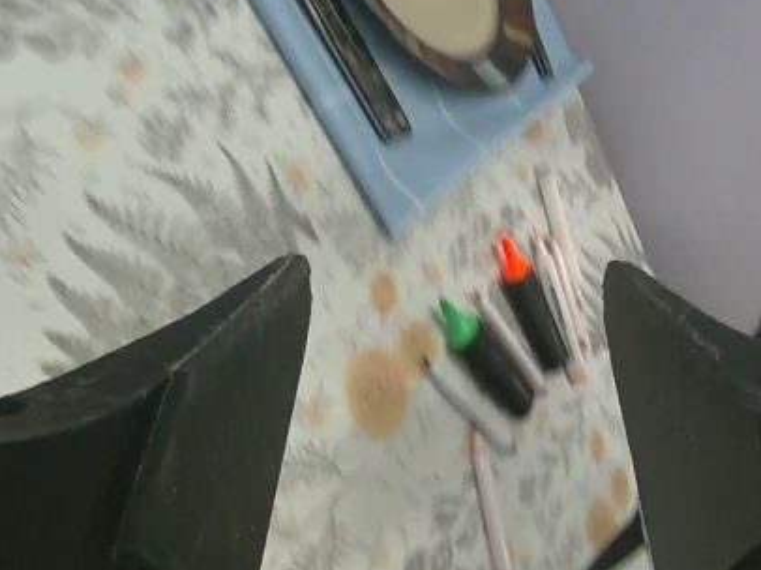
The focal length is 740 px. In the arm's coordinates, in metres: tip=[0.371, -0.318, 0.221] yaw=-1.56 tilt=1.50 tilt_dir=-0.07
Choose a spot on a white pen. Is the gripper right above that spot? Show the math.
White pen: pixel (486, 484)
Where the gripper would land: (33, 438)
Offset right in the picture: about 0.240 m
Offset up in the picture: about 0.022 m (as if seen from straight overhead; perspective puts the point's pixel below the landing spot)
Picture right, in the arm's axes = (cos(yaw), sin(yaw)) = (cos(-1.56), sin(-1.56)) = (0.011, -1.000)
Picture up, in the arm's axes = (-sin(yaw), cos(yaw)) = (1.000, 0.011)
Move = offset right * picture right + offset up * picture up = 0.240 * (0.011, -1.000) + 0.022 * (1.000, 0.011) = (0.025, -0.240) m
Target = tip + move = (0.371, -0.318) + (0.025, -0.240) = (0.396, -0.558) m
Distance to move = sqrt(0.025^2 + (-0.240)^2) = 0.241 m
Lined up (within 0.02 m)? 0.241 >= 0.02, so no
